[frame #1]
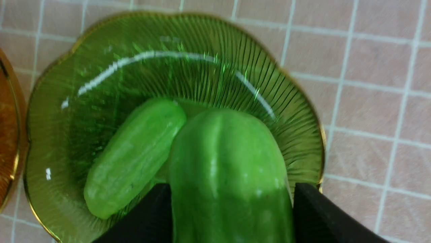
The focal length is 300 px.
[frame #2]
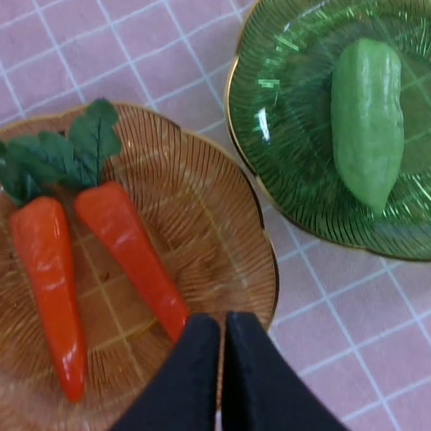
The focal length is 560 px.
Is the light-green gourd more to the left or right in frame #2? right
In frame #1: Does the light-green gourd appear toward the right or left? left
